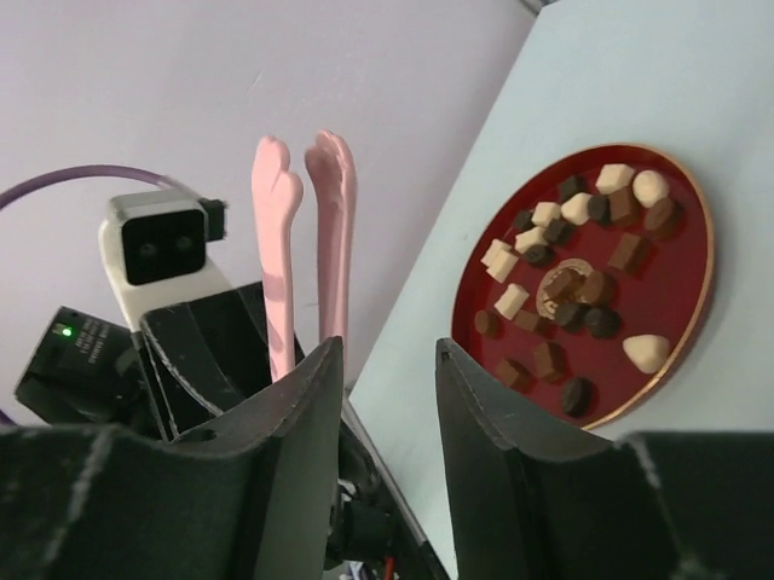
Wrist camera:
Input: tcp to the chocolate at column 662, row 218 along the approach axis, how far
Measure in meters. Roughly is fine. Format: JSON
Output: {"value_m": 0.22}
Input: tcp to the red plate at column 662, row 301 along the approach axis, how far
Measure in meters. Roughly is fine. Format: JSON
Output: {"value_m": 0.16}
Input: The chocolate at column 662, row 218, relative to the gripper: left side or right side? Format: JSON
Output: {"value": "right"}
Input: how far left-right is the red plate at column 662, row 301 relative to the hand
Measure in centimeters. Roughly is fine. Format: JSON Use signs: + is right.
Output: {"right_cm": 22}
